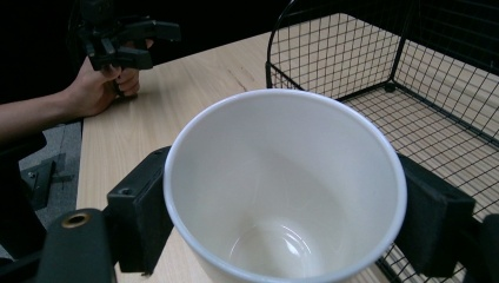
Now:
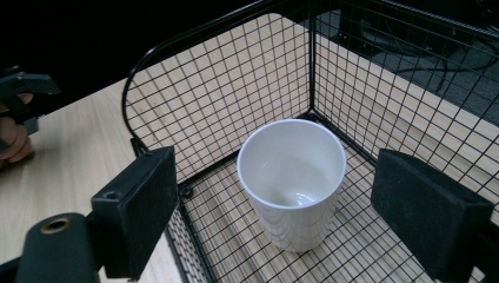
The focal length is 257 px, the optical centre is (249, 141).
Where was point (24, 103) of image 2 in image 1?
[146, 47]
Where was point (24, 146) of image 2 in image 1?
[136, 85]
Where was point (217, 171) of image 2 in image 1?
hidden
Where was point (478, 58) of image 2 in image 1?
out of view
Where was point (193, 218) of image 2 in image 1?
hidden
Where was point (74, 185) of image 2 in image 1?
[178, 118]
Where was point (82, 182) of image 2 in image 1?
[185, 116]
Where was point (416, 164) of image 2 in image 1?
on the gripper
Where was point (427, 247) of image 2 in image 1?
on the gripper
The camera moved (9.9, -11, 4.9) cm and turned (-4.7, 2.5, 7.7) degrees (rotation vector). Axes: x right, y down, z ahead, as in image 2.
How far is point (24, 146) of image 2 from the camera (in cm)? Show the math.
Match in image 1: (136, 85)
Lens distortion: small
With the camera's turn undone = (136, 85) rotated by (4.7, -2.5, -7.7) degrees = (112, 78)
Shift in x = 112 - 24 = 88 px
Pixels from centre = 112 - 249 = -137 px
Depth = (focal length * move right - pixels from centre * move ahead) / shift = (257 * 9.9 - (-137) * 4.9) / 88 = (2544.3 - (-671.3)) / 88 = 3215.6 / 88 = 36.5 cm
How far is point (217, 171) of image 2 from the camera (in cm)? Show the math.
Match in image 1: hidden, so can't triangulate
Estimated depth ~ 30.8 cm
